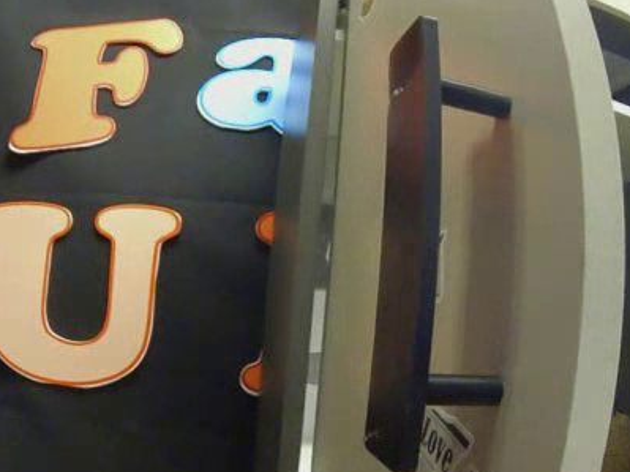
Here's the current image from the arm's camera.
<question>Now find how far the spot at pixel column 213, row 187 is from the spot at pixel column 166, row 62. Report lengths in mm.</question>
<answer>That's roughly 303 mm.</answer>
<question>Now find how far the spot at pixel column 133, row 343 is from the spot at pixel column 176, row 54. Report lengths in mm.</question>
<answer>That's roughly 601 mm.</answer>
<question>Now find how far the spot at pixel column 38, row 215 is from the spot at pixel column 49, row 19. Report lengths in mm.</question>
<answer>That's roughly 504 mm.</answer>
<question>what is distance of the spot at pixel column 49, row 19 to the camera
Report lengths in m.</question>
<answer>Its depth is about 0.866 m.</answer>
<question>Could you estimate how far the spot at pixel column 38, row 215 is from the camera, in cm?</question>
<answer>Depth: 76.3 cm.</answer>
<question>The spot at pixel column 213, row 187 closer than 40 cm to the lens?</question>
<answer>No.</answer>
